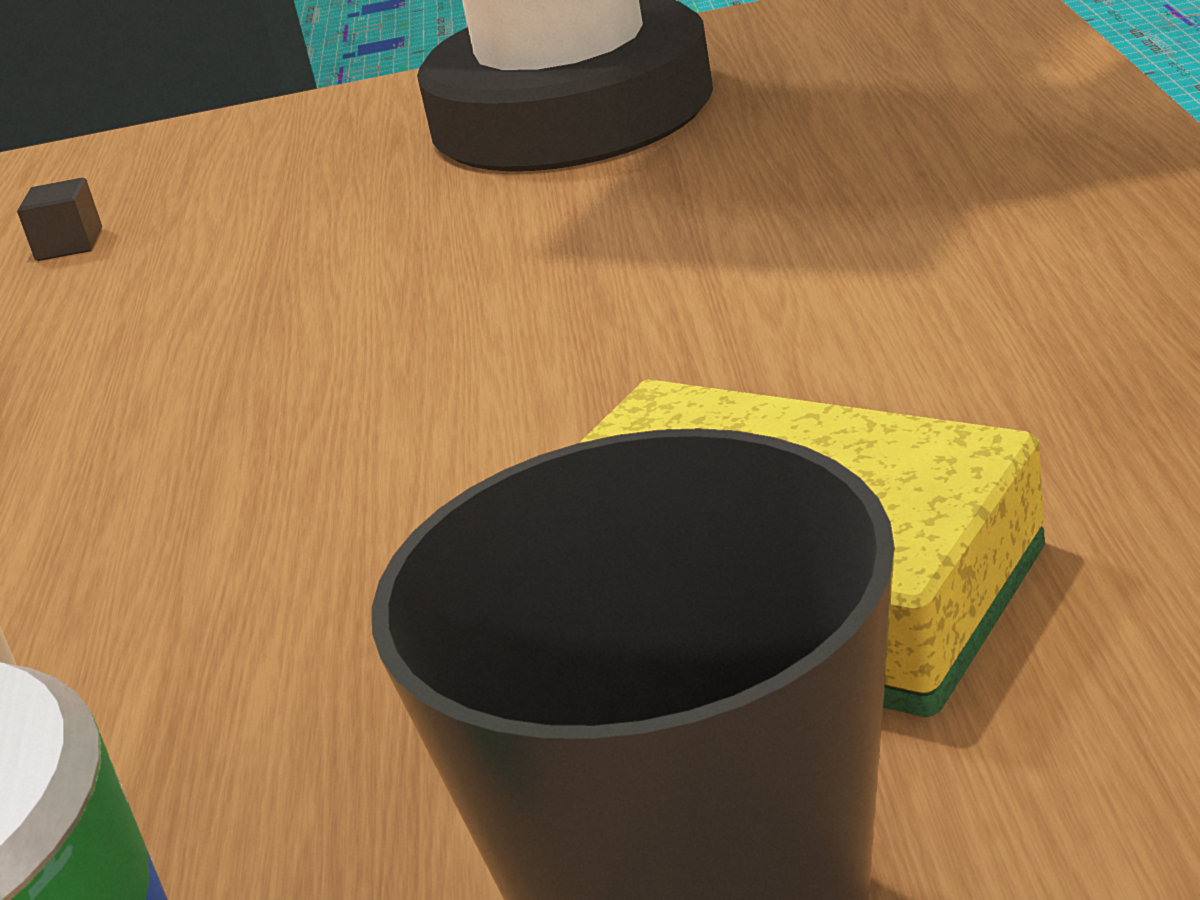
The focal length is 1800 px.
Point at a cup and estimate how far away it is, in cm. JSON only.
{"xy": [646, 632], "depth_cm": 36.5}
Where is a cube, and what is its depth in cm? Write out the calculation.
Position in the image: (60, 219)
Edges: (22, 226), (97, 212)
Span in the image = sqrt((97 - 22)^2 + (226 - 212)^2) = 76 px
True span ≈ 3.1 cm
Depth = focal length * true span / span in the image = 1800 * 3.1 / 76 = 73.4 cm
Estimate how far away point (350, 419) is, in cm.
57.4
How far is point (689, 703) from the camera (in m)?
0.371
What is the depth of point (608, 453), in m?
0.351
